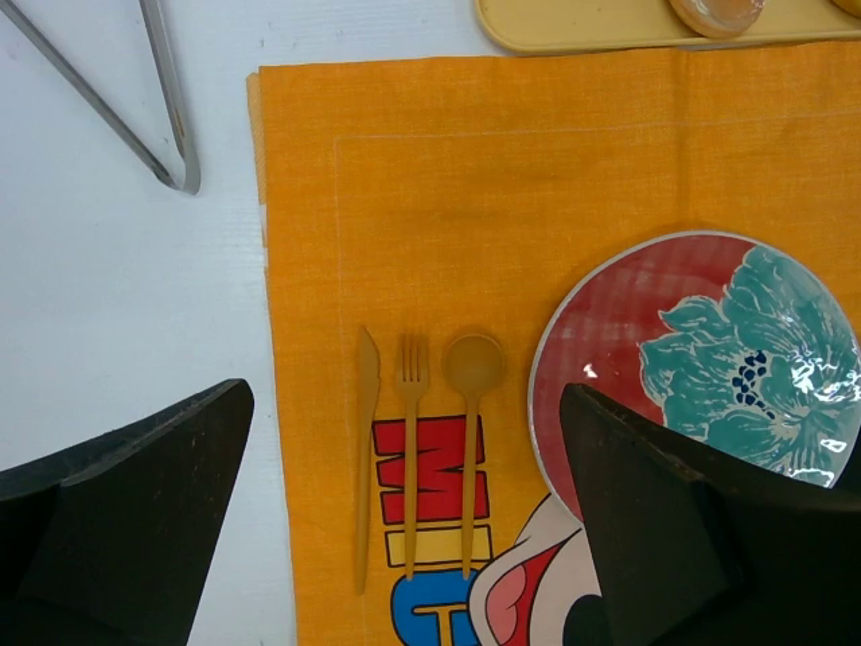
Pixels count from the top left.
Question: Of the two upright gridlines in a rule-of-thirds overlay, which one, right or left, is more distant from the plate seen at [706, 330]?
Answer: left

Question: If the frame stays fixed, which way must the picture move to put the plate seen at [706, 330] in the centre, left or right?
Answer: left

